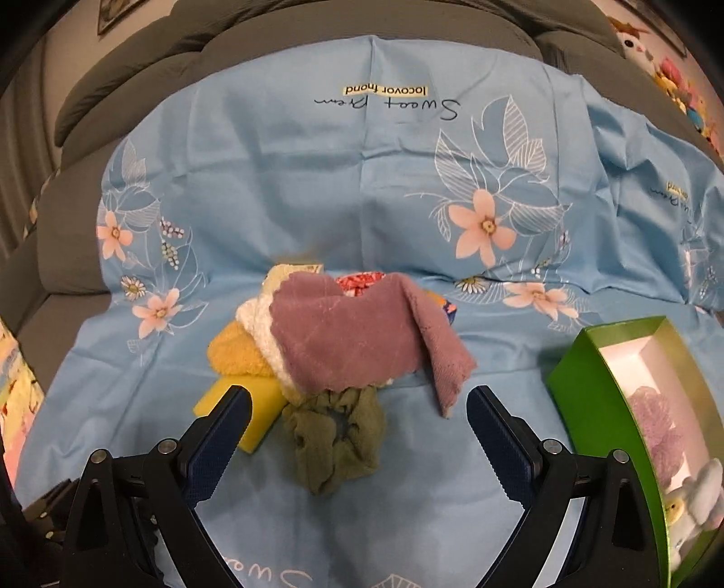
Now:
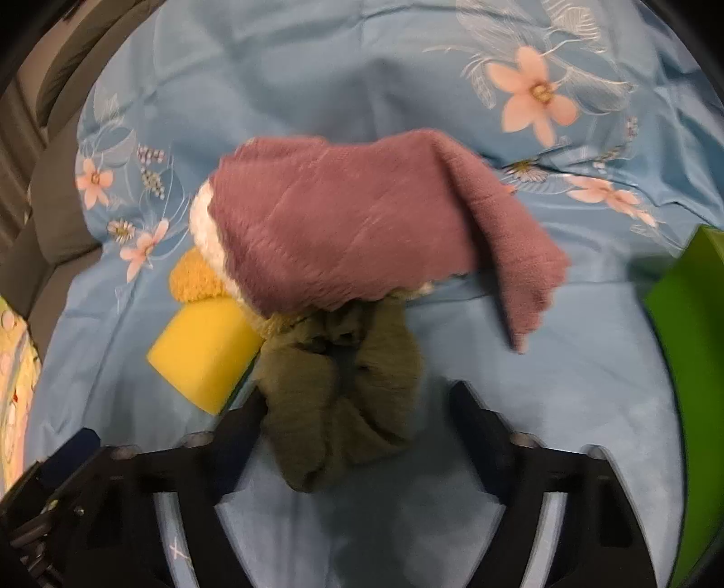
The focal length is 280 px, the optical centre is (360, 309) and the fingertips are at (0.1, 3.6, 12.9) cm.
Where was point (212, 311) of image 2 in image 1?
[252, 384]
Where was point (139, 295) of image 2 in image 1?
[161, 354]
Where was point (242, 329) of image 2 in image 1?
[276, 399]
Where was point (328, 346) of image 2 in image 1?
[329, 412]
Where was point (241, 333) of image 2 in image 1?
[275, 401]
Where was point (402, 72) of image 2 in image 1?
[386, 212]
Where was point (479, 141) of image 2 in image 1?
[438, 266]
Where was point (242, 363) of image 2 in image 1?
[271, 420]
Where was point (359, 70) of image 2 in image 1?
[356, 207]
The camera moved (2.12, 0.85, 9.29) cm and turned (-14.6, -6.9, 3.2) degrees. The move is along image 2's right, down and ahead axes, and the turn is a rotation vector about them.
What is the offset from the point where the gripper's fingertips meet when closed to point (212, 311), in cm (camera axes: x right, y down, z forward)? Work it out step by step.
In image 1: (252, 384)
Lens distortion: large, but it mostly cancels out here
With the camera's turn undone = (252, 384) rotated by (14.6, 6.9, -3.2) degrees = (294, 314)
Disparity in x = 294 − 212 = 82 px
Pixels from centre = 294 − 360 = -66 px
Depth = (focal length × move right − pixels from centre × move ahead) ÷ disparity = (280 × 2.12 − (-66) × 9.29) ÷ 82 = (593.6 − (-613.14)) ÷ 82 = 1206.74 ÷ 82 = 14.7 cm
Right of the camera ≈ -8.5 cm
Down from the camera ≈ 0.1 cm
From the fingertips = (right, down, depth) − fingertips = (-8.5, 0.1, 14.7) − (0.1, 3.6, 12.9) = (-8.6, -3.5, 1.8) cm
Between the fingers? no
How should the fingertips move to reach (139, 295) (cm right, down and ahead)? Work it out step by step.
In image 1: (161, 354)
Lens distortion: too large to triangulate
Depth ≈ 22.3 cm
Right of the camera ≈ -22.9 cm
Down from the camera ≈ -1.5 cm
From the fingertips = (right, down, depth) − fingertips = (-22.9, -1.5, 22.3) − (0.1, 3.6, 12.9) = (-23.0, -5.1, 9.4) cm
Between the fingers? no
